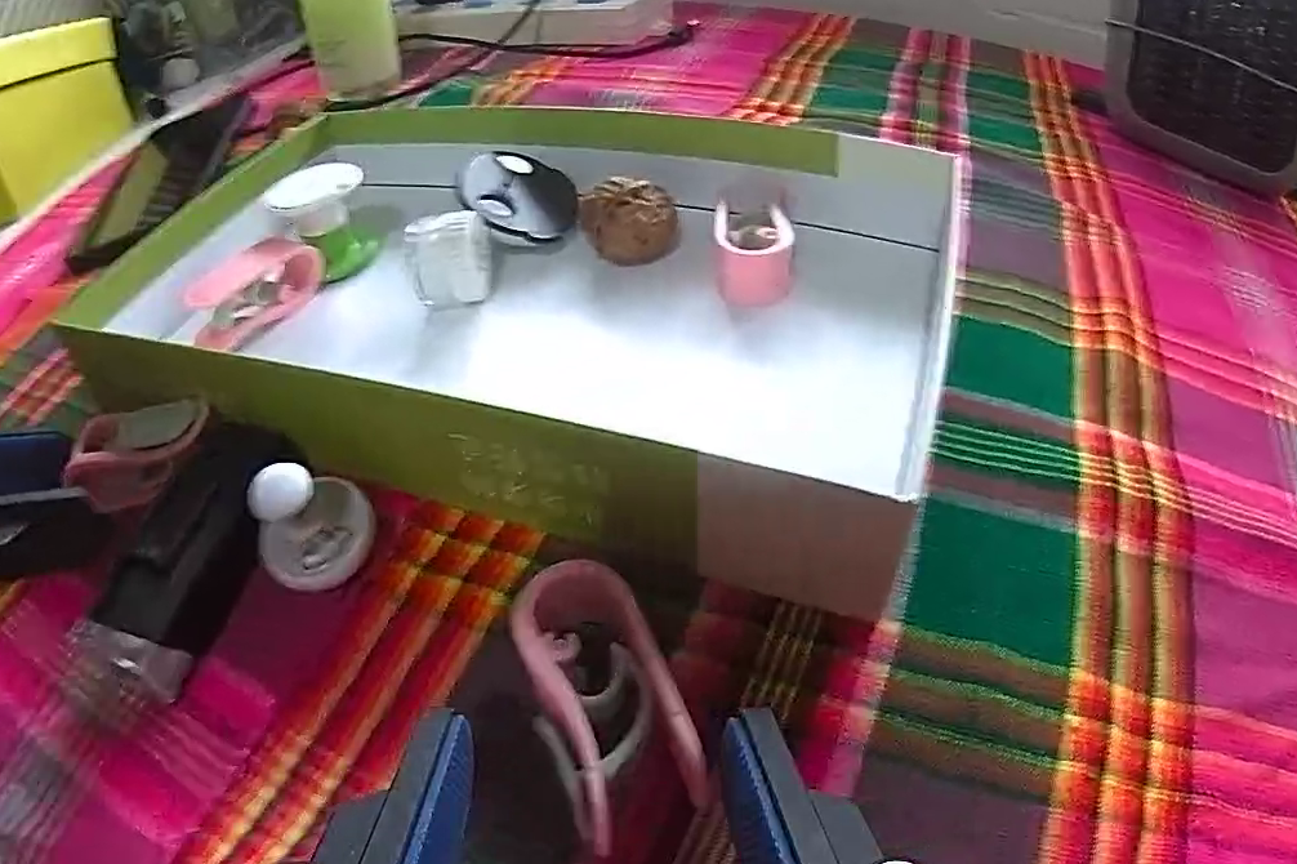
Question: Suppose a calibration error shifted a marker from the walnut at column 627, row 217 to the pink clip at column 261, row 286. In which direction is the shift, left or right?
Answer: left

Question: If you sort the pink clip and the walnut by x ascending, which is at index 0, the pink clip or the walnut?
Answer: the pink clip

